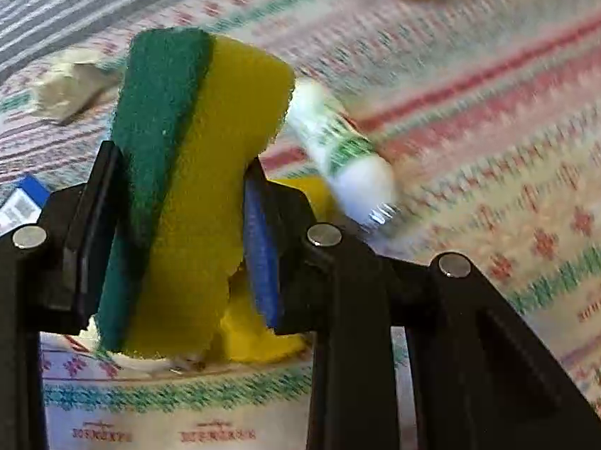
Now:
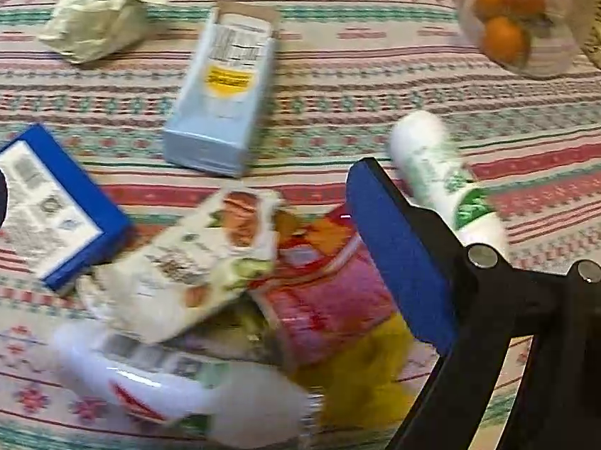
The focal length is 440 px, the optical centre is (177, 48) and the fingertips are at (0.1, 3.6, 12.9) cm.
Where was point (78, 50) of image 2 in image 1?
[53, 113]
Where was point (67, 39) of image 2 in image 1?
[43, 108]
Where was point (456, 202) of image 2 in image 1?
[327, 153]
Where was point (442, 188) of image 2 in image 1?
[311, 146]
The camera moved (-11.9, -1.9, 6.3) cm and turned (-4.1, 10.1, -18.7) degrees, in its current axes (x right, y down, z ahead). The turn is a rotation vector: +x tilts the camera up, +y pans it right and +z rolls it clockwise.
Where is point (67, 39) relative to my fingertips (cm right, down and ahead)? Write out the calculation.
In image 1: (43, 108)
Lens distortion: small
Without the rotation = (43, 108) rotated by (4.1, -10.1, 18.7) degrees = (-54, 17)
Parallax in x = -54 - 67 = -121 px
Pixels from centre = -54 - 177 = -231 px
Depth = (focal length × move right - pixels from centre × move ahead) / parallax = (440 × (-11.9) - (-231) × 6.3) / (-121) = (-5236 - (-1455.3)) / (-121) = -3780.7 / (-121) = 31.2 cm
Right of the camera = (x - centre x) × depth / focal length = (67 - 177) × 31.2 / 440 = -7.8 cm
Down from the camera = (y - centre y) × depth / focal length = (39 - 48) × 31.2 / 440 = -0.6 cm
Offset = (right, down, depth) - fingertips = (-7.8, -0.6, 31.2) - (0.1, 3.6, 12.9) = (-7.9, -4.2, 18.3) cm
Between the fingers? no
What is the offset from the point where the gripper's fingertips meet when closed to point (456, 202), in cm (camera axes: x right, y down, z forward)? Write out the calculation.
In image 1: (327, 153)
Lens distortion: too large to triangulate
Depth ≈ 17.9 cm
Right of the camera ≈ 14.1 cm
Down from the camera ≈ 7.8 cm
Offset = (right, down, depth) - fingertips = (14.1, 7.8, 17.9) - (0.1, 3.6, 12.9) = (14.0, 4.2, 5.0) cm
Between the fingers? no
